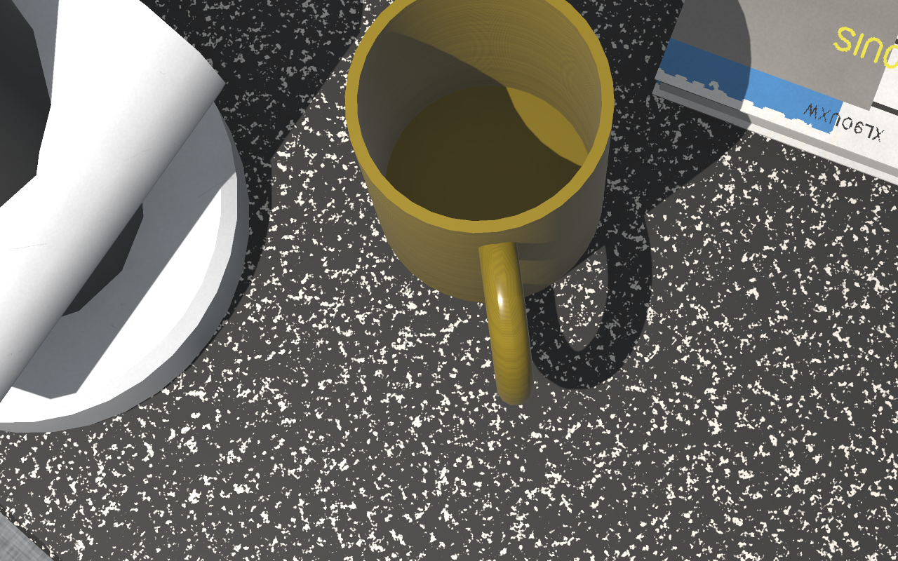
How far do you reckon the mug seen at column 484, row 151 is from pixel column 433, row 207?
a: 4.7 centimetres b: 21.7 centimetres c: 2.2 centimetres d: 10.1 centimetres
c
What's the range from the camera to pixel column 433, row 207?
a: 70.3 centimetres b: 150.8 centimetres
a
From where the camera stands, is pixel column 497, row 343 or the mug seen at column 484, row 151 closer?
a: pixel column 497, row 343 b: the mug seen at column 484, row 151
a
